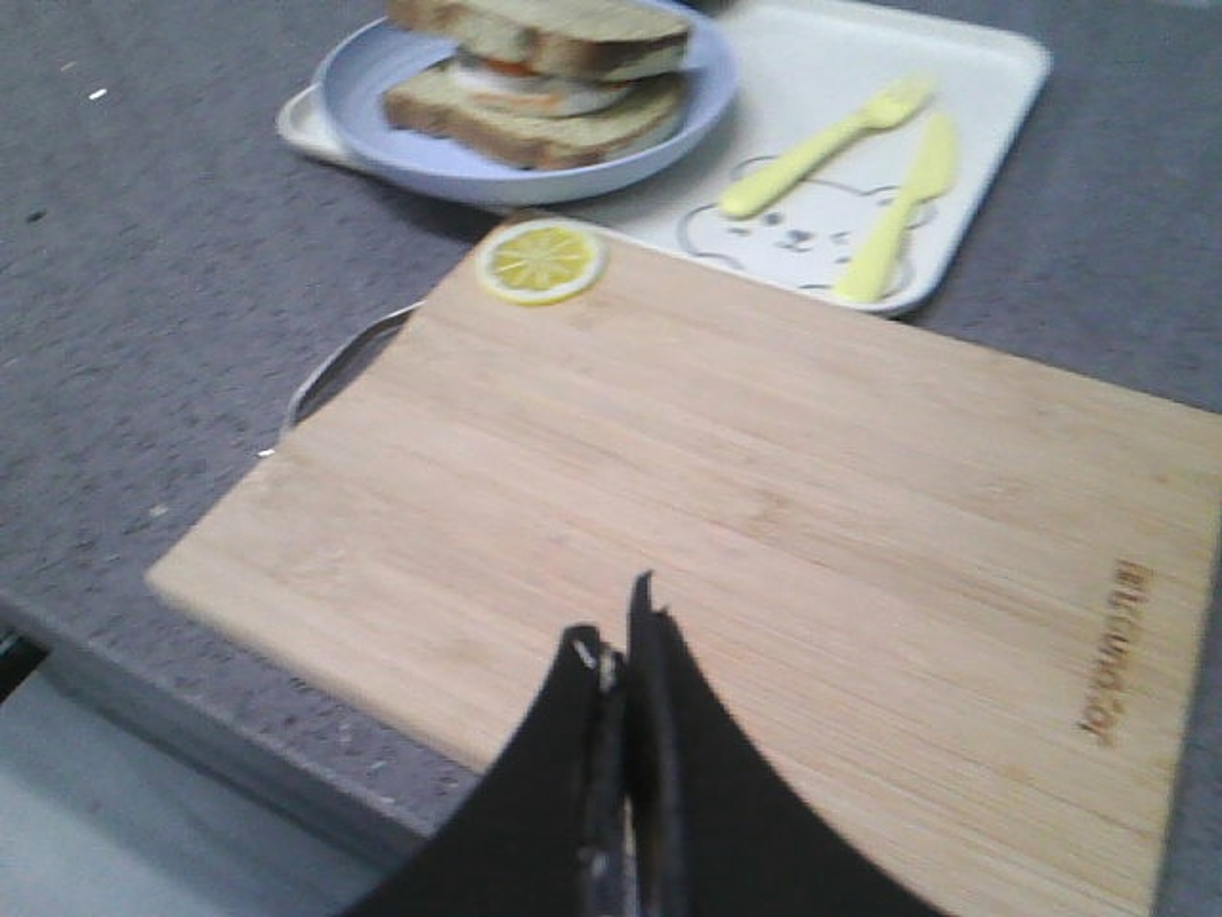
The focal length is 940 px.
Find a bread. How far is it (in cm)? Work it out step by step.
Position in the image: (426, 104)
Opposite edges: (386, 114), (676, 123)
Span in pixels = √((676 − 386)² + (123 − 114)²) = 290 px
True span ≈ 15.6 cm
Depth = focal length × true span ÷ span in pixels = 940 × 15.6 ÷ 290 = 50.6 cm
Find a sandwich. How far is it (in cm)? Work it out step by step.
Position in the image: (554, 85)
Opposite edges: (396, 85), (686, 85)
Span in pixels = 686 − 396 = 290 px
True span ≈ 15.7 cm
Depth = focal length × true span ÷ span in pixels = 940 × 15.7 ÷ 290 = 50.9 cm
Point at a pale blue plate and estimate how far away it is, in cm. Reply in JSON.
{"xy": [379, 56], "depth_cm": 55.1}
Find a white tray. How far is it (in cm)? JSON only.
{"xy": [812, 56], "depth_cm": 57.6}
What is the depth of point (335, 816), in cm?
31.0
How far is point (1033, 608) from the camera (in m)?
0.309
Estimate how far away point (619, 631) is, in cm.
31.1
